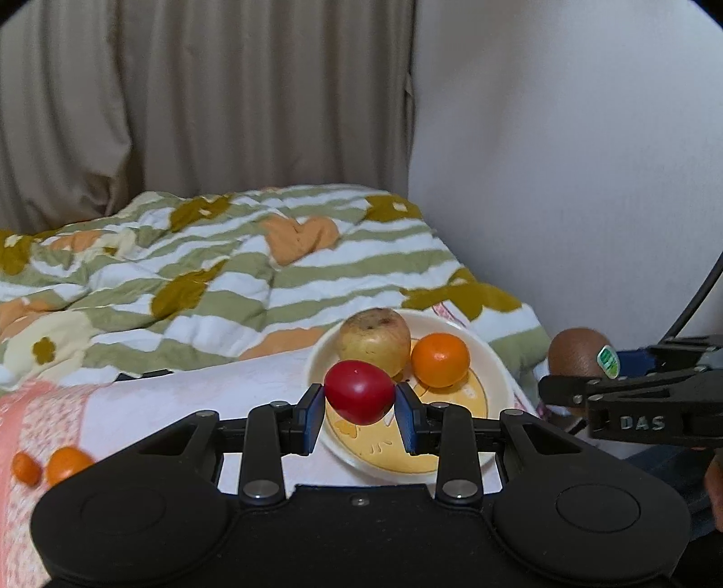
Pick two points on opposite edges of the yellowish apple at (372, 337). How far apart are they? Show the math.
True size ~ 7.0 cm
Opposite edges: (340, 326), (410, 351)
Size in pixels = sqrt((410 - 340)**2 + (351 - 326)**2) = 74 px
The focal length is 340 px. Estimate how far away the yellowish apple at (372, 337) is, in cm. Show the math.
Depth = focal length * true size / size in pixels = 340 * 7.0 / 74 = 32.2 cm
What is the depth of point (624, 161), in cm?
46.8
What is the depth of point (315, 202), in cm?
110.5
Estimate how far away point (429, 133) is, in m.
1.092
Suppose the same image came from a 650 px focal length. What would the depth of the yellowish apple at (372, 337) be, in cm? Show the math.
Depth = focal length * true size / size in pixels = 650 * 7.0 / 74 = 61.5 cm
